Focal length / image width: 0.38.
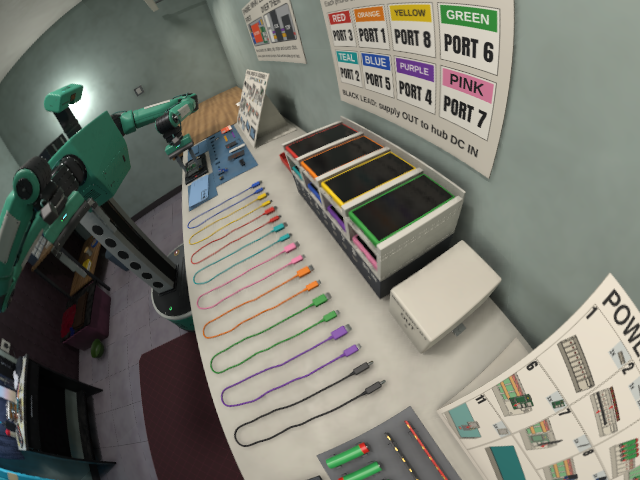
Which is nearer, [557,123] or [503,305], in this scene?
[557,123]

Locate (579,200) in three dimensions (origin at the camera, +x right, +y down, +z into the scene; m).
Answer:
(0.289, -0.044, 0.157)

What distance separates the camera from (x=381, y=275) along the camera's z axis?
0.354 meters

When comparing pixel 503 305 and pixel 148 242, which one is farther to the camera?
pixel 148 242

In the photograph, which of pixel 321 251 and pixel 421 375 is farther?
pixel 321 251

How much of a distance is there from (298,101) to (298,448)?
101.4cm

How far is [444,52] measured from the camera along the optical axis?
0.225 metres

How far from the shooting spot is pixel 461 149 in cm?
30.5

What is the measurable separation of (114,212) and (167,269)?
46.8 cm

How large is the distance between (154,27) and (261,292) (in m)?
2.523

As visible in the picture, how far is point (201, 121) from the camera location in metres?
1.421

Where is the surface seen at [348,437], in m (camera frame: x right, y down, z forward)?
(0.043, 0.301, 0.284)

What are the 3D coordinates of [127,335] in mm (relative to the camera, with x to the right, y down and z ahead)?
(-1502, 745, 1381)

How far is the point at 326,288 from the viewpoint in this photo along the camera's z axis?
1.510 ft

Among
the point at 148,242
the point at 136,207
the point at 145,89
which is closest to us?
the point at 148,242

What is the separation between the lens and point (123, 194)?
82.01 inches

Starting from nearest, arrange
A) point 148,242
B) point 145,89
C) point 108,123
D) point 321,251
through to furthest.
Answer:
point 321,251
point 108,123
point 148,242
point 145,89

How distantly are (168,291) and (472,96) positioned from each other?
1.536 m

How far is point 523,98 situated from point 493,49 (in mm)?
65

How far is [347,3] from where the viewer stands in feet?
0.977

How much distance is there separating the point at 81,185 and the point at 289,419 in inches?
38.68

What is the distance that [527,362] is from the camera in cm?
17.1

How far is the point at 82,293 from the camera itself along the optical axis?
1.423 meters
